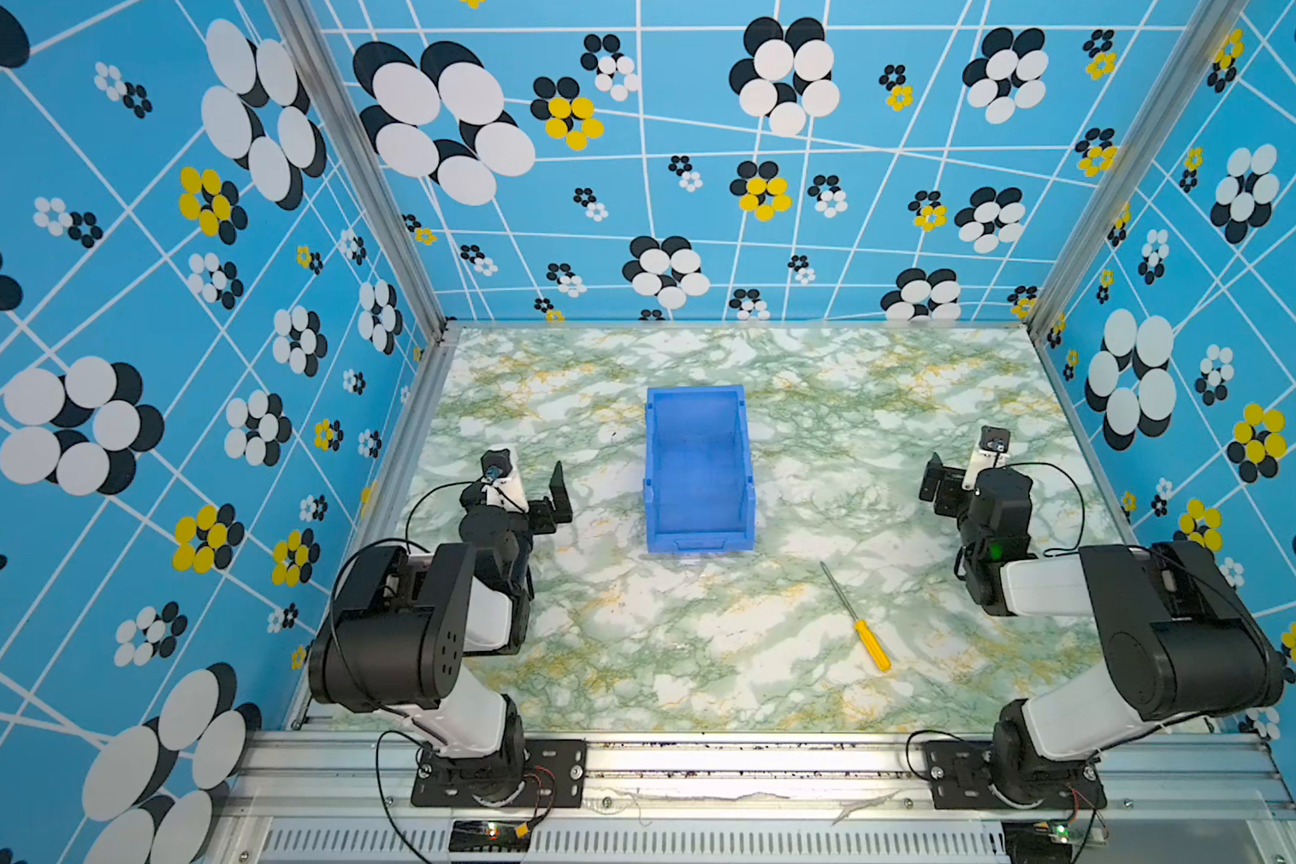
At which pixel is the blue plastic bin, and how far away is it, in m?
(697, 464), 1.027 m
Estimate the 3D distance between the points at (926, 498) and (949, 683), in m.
0.242
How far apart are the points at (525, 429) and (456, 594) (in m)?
0.589
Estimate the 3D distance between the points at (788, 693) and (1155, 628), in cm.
46.0
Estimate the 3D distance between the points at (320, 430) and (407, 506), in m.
0.173
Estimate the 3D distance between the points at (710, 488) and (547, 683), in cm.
35.9
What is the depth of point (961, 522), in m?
0.819
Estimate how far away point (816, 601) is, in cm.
88.7
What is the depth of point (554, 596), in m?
0.894
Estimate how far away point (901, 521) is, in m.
0.965
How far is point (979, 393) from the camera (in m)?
1.119
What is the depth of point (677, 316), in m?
1.267
